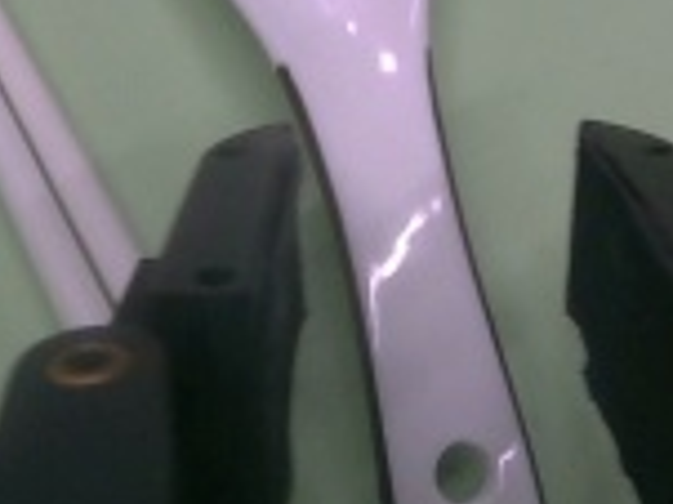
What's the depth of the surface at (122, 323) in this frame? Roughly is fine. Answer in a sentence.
It's roughly 72 mm from the lens.
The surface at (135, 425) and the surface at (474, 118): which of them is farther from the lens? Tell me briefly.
Farther: the surface at (474, 118)
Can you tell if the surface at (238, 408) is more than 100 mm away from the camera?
no
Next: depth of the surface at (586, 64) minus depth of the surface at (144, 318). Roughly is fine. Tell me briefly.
62 mm, approximately.
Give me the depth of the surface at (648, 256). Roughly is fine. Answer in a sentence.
It's about 78 mm away.
